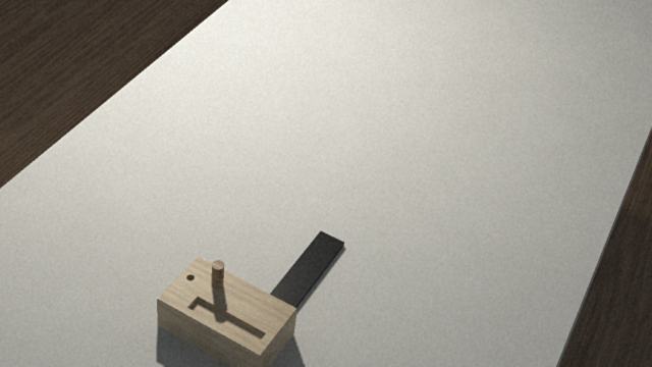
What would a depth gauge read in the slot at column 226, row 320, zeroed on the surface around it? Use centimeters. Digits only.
0.5

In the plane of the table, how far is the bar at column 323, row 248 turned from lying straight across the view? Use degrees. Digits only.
61

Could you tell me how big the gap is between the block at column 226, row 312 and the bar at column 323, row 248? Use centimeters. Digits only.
0.6

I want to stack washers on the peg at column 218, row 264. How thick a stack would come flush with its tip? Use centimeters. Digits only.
2.3

